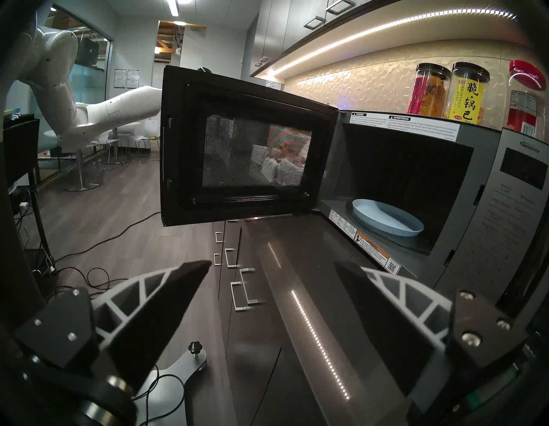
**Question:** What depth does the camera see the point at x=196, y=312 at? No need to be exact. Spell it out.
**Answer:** one hundred eighteen centimetres

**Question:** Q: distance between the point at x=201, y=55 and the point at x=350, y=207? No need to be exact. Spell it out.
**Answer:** four hundred eighty-five centimetres

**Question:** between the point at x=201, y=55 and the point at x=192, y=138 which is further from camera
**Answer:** the point at x=201, y=55

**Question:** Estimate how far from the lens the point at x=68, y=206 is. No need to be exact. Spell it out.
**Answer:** one hundred ninety centimetres

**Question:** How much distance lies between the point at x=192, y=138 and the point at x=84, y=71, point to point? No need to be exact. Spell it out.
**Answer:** four hundred fifty-nine centimetres

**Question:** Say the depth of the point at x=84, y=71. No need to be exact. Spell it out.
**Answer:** two hundred eighty-four centimetres

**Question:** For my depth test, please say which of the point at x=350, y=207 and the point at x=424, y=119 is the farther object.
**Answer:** the point at x=350, y=207

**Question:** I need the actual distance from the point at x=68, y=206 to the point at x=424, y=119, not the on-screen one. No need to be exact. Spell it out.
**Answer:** two hundred ninety-three centimetres

